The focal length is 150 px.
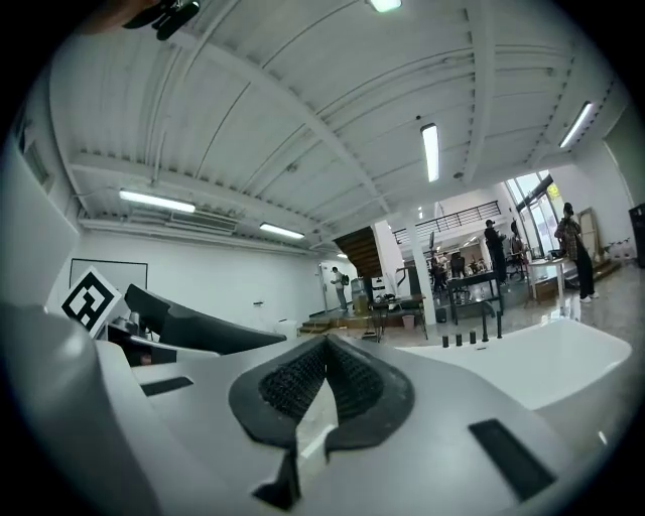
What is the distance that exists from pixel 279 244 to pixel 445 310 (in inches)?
184.47

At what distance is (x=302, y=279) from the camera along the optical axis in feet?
17.539

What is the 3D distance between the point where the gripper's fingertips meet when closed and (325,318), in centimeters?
486.8

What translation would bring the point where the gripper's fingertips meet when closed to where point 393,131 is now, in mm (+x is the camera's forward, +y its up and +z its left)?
(1484, 1749, -892)

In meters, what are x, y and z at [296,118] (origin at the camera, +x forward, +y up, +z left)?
(1.311, 1.541, 0.332)

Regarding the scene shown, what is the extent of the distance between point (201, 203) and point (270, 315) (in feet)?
10.532

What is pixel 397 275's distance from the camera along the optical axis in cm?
397.7

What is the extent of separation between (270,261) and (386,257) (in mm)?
3359

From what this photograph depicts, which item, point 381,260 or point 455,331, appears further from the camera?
point 381,260

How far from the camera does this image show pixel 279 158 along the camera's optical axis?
1.842 m

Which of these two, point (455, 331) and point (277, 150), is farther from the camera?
point (455, 331)

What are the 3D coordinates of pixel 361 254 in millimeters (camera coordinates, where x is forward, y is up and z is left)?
(5400, 148, -1231)

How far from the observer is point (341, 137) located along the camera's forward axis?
1667 mm

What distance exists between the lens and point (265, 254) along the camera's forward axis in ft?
14.092

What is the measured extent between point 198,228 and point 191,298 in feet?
4.738

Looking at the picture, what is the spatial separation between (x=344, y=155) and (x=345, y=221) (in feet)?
8.242

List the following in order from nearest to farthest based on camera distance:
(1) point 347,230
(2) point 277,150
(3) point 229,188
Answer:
1. (2) point 277,150
2. (3) point 229,188
3. (1) point 347,230

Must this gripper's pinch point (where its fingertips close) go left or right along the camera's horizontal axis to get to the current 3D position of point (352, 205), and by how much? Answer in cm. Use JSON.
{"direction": "right", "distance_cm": 60.1}

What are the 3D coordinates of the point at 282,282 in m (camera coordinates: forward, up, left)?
(4.575, -0.744, 1.368)

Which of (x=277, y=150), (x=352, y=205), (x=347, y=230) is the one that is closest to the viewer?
(x=277, y=150)

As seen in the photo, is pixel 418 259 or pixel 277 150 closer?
pixel 277 150

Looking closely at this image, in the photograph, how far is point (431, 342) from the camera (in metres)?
2.092

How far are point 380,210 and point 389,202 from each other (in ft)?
1.182

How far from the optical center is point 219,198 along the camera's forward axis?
6.610 ft

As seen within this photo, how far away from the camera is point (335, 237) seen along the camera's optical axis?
4.643 m

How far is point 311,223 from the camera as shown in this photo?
3.864 metres

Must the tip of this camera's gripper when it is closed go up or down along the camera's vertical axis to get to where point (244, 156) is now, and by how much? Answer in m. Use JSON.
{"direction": "up", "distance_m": 1.404}
